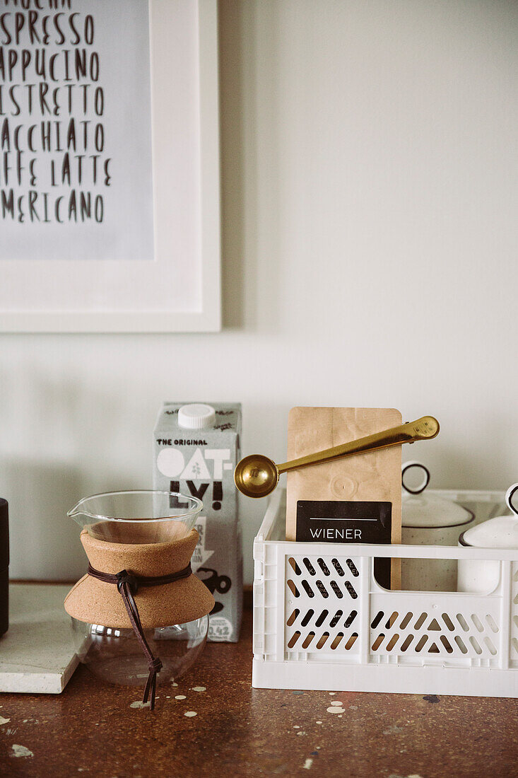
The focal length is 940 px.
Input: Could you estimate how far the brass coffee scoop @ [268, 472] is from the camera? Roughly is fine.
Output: About 32 inches from the camera.
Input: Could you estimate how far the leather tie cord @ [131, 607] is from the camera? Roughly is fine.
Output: About 30 inches from the camera.
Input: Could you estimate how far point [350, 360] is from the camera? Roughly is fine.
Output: About 39 inches from the camera.
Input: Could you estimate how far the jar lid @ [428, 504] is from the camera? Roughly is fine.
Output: About 35 inches from the camera.
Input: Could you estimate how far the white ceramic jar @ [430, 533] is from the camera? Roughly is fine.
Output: About 33 inches from the camera.
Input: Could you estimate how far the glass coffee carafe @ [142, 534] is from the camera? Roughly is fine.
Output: About 33 inches from the camera.
